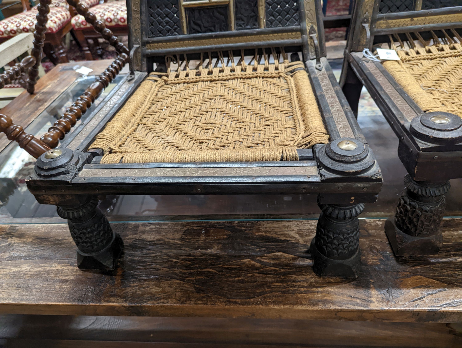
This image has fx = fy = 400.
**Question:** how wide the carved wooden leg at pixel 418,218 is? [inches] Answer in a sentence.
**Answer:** The true width of the carved wooden leg at pixel 418,218 is 3 in.

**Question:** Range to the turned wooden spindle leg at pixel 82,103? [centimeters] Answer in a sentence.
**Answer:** The turned wooden spindle leg at pixel 82,103 lies at roughly 89 cm from the camera.

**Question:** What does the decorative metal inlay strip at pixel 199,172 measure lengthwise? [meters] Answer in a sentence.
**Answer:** The span of the decorative metal inlay strip at pixel 199,172 along its longest direction is 0.33 m.

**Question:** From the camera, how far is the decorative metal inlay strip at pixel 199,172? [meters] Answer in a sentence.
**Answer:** In this image, the depth of the decorative metal inlay strip at pixel 199,172 is roughly 0.56 m.

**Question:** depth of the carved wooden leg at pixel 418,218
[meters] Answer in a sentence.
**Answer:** The carved wooden leg at pixel 418,218 lies at roughly 0.62 m from the camera.

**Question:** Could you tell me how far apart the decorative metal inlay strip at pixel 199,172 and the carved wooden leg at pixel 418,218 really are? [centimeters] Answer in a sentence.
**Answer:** distance from the decorative metal inlay strip at pixel 199,172 to the carved wooden leg at pixel 418,218 is roughly 34 cm

